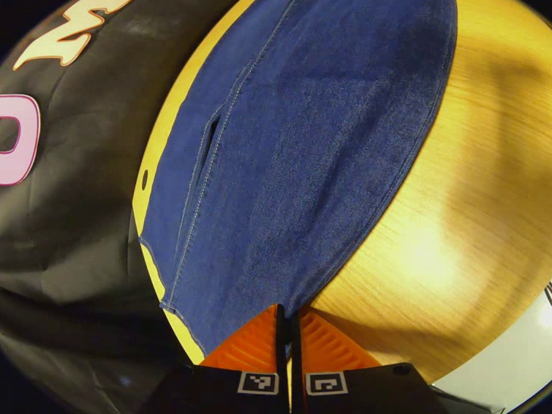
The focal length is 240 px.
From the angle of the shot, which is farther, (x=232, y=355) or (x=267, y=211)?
(x=267, y=211)

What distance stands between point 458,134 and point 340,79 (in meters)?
0.074

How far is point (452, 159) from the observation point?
74 mm

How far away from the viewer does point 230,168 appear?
0.579 feet

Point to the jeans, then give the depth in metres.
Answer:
(294, 137), 0.132 metres

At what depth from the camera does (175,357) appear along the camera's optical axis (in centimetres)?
39.2

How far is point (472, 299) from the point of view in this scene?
0.200 feet

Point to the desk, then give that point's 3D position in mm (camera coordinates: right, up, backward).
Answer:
(483, 189), at (79, 9, -63)

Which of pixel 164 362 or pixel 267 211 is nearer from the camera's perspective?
pixel 267 211

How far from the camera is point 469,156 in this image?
68 millimetres

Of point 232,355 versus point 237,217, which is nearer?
point 232,355

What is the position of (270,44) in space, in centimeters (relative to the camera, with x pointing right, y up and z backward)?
(-0.9, 16.4, -16.2)

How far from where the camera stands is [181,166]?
0.861ft

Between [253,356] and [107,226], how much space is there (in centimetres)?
67.9

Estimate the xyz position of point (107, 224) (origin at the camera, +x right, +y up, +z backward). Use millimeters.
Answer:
(-495, -53, -552)

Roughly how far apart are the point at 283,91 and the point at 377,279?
0.143 metres

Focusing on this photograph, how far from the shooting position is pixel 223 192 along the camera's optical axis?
0.593 ft

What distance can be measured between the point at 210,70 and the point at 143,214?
1.157 ft

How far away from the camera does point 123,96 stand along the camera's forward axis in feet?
1.379
